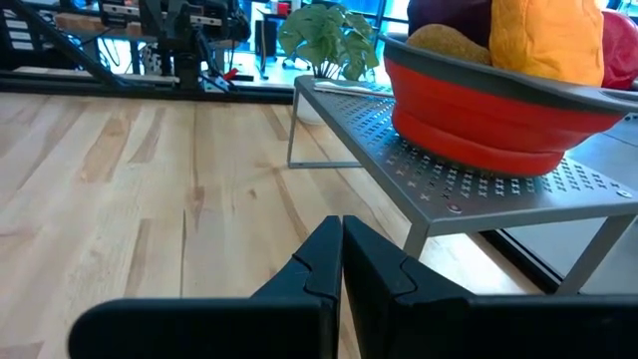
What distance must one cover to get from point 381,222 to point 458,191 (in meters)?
0.20

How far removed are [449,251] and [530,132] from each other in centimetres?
21.4

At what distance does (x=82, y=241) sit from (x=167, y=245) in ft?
0.26

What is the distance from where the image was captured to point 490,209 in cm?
20.6

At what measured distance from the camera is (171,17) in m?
0.51

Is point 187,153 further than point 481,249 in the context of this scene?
Yes

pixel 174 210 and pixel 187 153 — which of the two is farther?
pixel 187 153

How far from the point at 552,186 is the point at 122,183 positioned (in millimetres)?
449

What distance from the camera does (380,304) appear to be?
0.07 metres

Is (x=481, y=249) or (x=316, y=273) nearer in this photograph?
(x=316, y=273)

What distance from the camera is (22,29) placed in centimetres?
62.2

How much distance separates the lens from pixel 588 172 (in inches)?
11.19

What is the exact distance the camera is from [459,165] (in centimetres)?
23.9

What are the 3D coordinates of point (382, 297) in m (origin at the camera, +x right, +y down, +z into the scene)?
(0.013, 0.024, 0.064)

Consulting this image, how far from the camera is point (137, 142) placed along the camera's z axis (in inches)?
19.72

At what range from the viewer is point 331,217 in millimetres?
105

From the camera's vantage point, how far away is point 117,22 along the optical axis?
504 millimetres

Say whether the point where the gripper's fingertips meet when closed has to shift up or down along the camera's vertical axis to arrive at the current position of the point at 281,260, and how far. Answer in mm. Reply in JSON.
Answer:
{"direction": "down", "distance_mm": 65}

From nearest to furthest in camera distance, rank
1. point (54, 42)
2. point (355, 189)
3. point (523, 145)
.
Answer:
point (523, 145)
point (355, 189)
point (54, 42)

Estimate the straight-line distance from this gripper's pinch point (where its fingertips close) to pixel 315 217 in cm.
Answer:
29.2

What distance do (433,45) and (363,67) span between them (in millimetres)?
372

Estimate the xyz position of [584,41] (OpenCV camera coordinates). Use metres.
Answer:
(0.147, -0.075, 0.177)

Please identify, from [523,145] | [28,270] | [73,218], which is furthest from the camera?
[73,218]

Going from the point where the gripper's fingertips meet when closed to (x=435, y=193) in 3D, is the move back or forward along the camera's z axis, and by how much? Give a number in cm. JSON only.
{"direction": "forward", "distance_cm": 10.5}

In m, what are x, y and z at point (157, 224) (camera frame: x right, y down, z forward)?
(-0.172, 0.050, 0.347)

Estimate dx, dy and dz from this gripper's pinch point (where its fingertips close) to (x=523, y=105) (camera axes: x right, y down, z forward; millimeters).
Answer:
(109, -60, 76)

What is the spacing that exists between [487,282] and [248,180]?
315 mm
